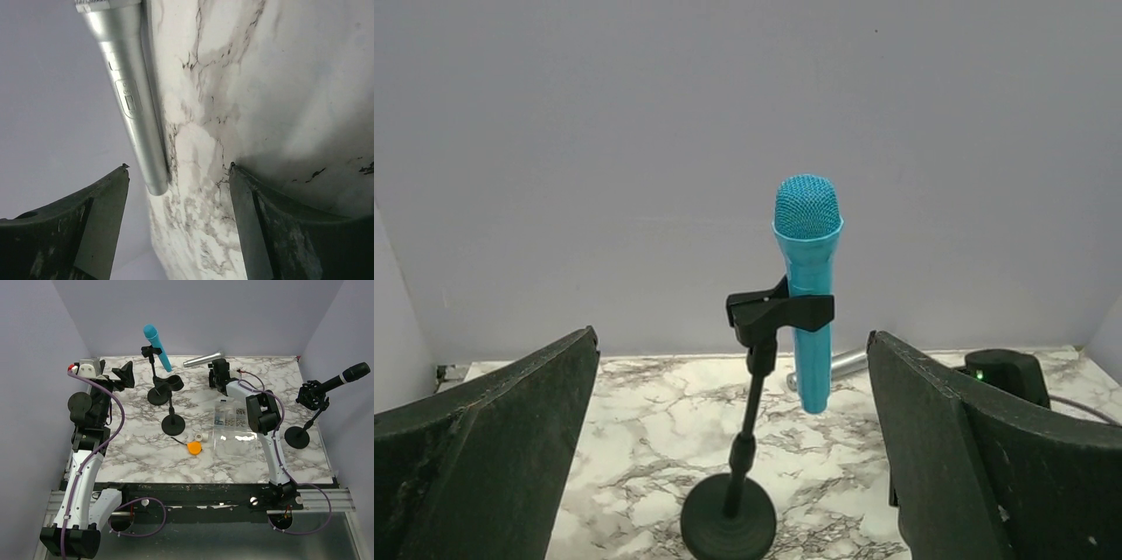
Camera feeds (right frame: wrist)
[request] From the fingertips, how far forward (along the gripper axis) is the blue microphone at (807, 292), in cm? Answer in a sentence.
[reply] Projected onto the approach axis, the distance from the fingertips to the blue microphone at (807, 292) comes to 13.8 centimetres.
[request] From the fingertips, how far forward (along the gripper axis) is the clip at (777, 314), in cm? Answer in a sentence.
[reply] Projected onto the approach axis, the distance from the fingertips to the clip at (777, 314) comes to 12.8 centimetres.
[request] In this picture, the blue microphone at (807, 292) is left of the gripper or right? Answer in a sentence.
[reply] Horizontally, the blue microphone at (807, 292) is offset from the gripper to the right.
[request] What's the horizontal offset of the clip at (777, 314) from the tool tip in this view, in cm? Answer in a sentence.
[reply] The horizontal offset in the image from the tool tip to the clip at (777, 314) is 2.7 centimetres right.
